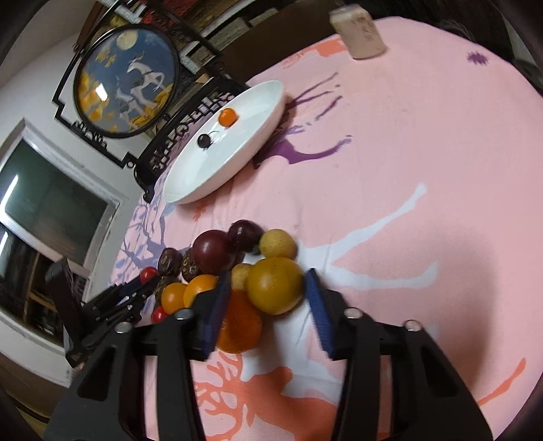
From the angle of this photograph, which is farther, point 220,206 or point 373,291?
point 220,206

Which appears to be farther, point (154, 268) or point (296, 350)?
point (154, 268)

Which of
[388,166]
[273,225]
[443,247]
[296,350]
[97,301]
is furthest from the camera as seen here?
[97,301]

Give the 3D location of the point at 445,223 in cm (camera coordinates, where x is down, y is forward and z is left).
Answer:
(0.1, 8.8, -10.1)

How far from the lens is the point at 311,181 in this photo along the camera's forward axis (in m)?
0.171

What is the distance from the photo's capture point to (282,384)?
10.1 centimetres

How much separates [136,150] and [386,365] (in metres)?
1.664

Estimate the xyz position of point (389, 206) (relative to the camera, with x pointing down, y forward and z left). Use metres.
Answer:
(-0.009, 0.118, -0.077)

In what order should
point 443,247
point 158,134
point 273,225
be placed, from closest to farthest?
point 443,247, point 273,225, point 158,134

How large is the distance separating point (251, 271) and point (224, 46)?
1244 mm

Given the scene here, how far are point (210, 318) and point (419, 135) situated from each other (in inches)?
7.16

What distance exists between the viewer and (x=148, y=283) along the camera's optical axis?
22.4 centimetres

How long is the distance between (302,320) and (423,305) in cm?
7.2

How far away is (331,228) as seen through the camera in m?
0.139

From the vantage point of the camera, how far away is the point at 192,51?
0.866 meters

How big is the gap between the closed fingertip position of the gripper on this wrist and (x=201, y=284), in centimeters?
5.9

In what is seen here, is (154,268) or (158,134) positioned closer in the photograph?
(154,268)

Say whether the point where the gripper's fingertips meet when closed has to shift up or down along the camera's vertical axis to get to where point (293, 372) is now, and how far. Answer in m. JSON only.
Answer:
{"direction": "down", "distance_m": 0.055}

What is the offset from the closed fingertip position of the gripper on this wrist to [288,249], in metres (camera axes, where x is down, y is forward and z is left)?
(-0.018, 0.009, -0.012)

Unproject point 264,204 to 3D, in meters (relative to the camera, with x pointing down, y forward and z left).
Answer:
(-0.016, 0.194, 0.004)

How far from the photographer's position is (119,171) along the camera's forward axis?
3.730ft

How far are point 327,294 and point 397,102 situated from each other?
184 millimetres

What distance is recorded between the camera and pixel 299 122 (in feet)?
0.733

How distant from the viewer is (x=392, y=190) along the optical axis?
120 millimetres

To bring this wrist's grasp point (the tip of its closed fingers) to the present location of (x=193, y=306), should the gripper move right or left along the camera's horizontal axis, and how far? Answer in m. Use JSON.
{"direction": "left", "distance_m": 0.036}

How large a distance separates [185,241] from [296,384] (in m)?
0.213

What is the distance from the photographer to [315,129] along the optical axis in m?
0.203
